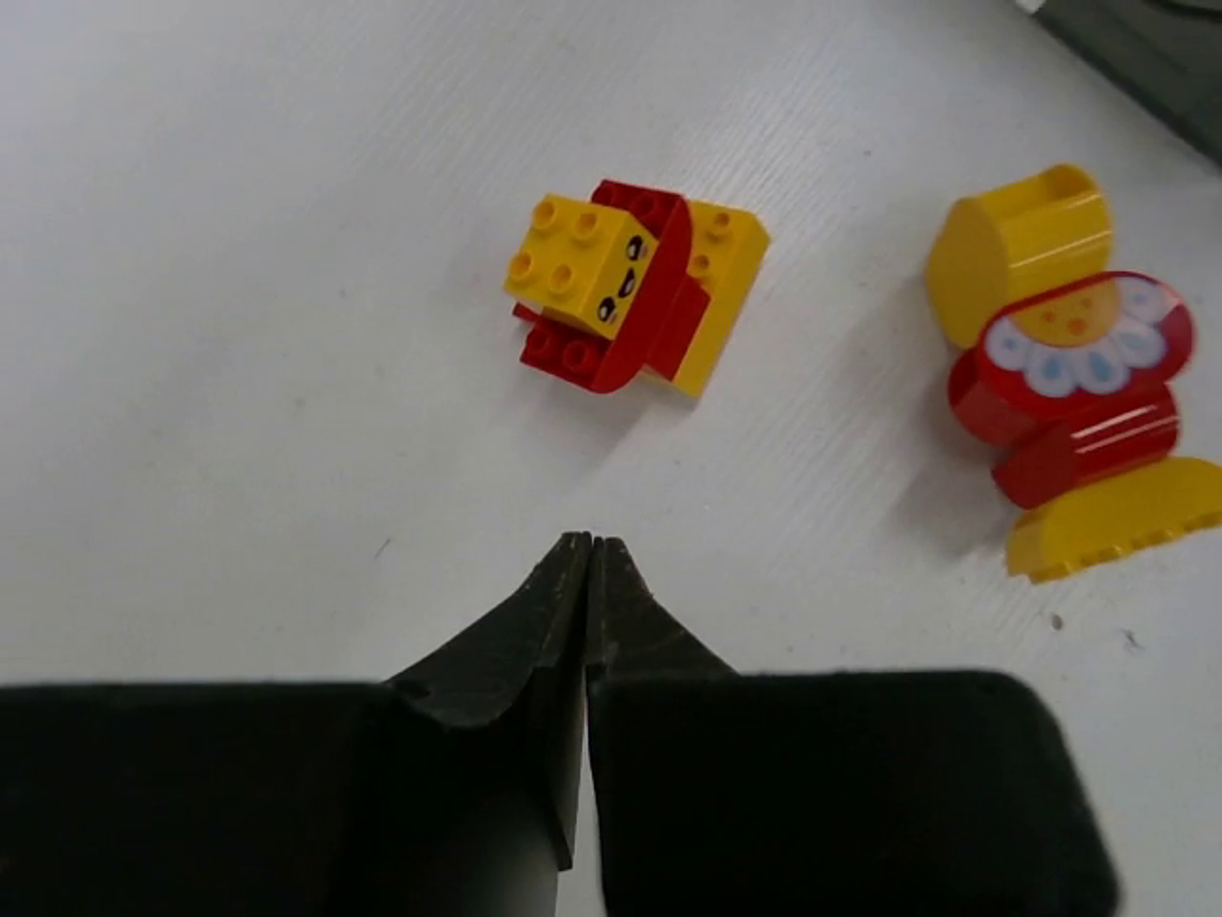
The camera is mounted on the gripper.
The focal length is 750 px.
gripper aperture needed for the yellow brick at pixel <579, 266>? Approx. 36 mm
